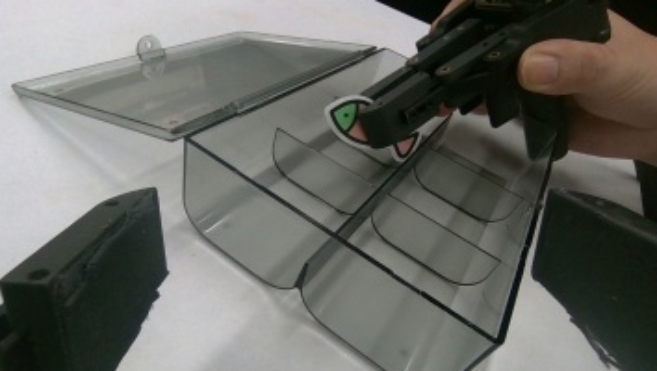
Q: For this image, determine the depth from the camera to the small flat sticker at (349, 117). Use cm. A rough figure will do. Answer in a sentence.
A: The camera is 21 centimetres from the small flat sticker at (349, 117).
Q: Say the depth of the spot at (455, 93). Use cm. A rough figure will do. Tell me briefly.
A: Estimated at 20 centimetres.
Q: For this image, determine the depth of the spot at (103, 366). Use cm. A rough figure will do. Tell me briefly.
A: Close to 6 centimetres.
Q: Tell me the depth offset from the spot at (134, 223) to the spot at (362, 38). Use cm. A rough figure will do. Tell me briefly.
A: Approximately 36 centimetres.
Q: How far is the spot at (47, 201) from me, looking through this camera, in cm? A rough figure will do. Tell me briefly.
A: The spot at (47, 201) sits about 16 centimetres away.
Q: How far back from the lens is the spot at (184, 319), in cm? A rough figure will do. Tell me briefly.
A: Roughly 14 centimetres.
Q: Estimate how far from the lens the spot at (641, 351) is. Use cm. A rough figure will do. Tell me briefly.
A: Roughly 7 centimetres.
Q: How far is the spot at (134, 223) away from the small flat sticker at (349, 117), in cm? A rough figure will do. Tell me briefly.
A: Close to 15 centimetres.
